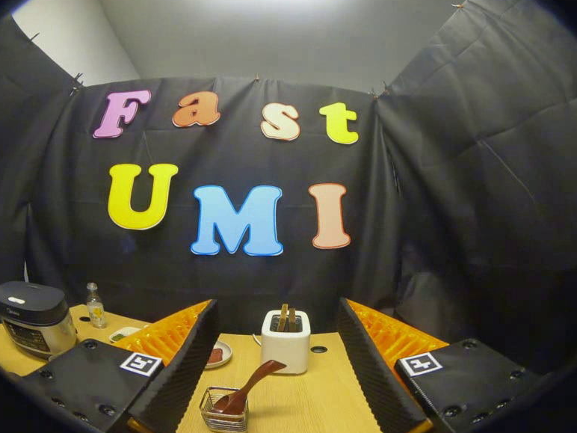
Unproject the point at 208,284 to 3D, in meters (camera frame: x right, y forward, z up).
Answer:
(-0.310, 0.861, -0.305)

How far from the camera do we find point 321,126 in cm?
107.3

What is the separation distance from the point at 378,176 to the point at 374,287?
0.56 m

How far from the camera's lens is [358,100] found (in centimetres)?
115.6

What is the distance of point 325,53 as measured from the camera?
6.193 feet

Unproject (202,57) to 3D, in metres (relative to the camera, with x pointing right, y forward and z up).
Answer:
(-0.979, 2.036, 2.075)

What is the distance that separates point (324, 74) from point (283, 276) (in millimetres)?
2496

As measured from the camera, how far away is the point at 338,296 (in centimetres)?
92.4

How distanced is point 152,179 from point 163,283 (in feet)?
1.61

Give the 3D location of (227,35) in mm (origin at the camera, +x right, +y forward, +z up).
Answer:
(-613, 1713, 2106)

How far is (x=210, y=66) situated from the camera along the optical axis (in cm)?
219.1

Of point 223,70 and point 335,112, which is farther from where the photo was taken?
point 223,70

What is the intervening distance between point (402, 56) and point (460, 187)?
6.826 feet

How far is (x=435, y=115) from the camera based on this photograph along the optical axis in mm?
733

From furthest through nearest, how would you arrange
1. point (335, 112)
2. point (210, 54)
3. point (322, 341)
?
point (210, 54), point (335, 112), point (322, 341)

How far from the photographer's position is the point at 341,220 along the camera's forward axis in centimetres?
97.6

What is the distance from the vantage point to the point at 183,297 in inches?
32.95

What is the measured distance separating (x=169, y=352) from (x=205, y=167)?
3.131 feet

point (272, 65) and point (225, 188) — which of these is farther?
point (272, 65)

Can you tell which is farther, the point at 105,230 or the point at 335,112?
the point at 335,112

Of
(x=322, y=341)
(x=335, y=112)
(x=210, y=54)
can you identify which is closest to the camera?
(x=322, y=341)

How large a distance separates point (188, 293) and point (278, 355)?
50.1cm

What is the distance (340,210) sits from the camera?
984mm
